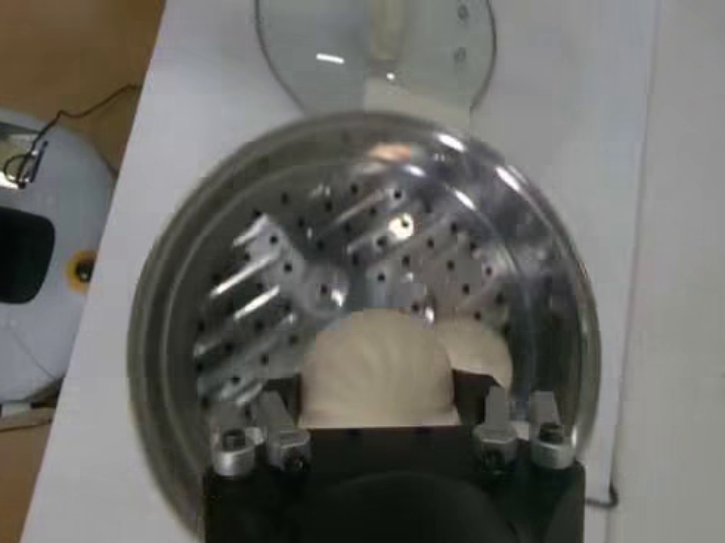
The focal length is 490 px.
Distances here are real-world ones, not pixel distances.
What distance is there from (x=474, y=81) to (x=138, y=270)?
0.43 metres

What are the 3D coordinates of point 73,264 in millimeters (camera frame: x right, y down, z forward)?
(-553, -13, 928)

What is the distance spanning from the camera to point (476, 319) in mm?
368

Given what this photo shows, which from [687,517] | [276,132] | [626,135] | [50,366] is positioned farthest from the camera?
[50,366]

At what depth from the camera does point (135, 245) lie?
491 mm

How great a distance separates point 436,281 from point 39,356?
2.853 ft

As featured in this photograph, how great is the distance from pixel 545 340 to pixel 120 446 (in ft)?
1.32

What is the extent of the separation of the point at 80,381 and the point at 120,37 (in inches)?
46.17

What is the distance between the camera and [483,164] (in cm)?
33.2

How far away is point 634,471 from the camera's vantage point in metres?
0.55

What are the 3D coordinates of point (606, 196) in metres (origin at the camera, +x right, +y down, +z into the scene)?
(0.305, -0.093, 0.604)

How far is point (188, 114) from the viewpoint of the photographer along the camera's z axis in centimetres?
51.9

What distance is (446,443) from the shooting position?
16.1 cm

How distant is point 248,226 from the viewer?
1.188 feet

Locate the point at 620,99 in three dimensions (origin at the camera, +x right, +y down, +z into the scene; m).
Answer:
(0.334, -0.222, 0.625)

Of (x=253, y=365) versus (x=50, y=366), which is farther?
(x=50, y=366)

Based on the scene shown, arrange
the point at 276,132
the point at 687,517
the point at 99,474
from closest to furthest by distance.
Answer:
the point at 276,132 < the point at 99,474 < the point at 687,517

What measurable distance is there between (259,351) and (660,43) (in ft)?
2.15

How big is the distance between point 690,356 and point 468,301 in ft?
1.12

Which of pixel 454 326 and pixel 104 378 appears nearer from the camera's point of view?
pixel 454 326

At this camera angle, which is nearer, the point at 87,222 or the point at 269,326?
the point at 269,326

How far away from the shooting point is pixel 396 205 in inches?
14.84

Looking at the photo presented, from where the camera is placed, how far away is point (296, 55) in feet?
1.79
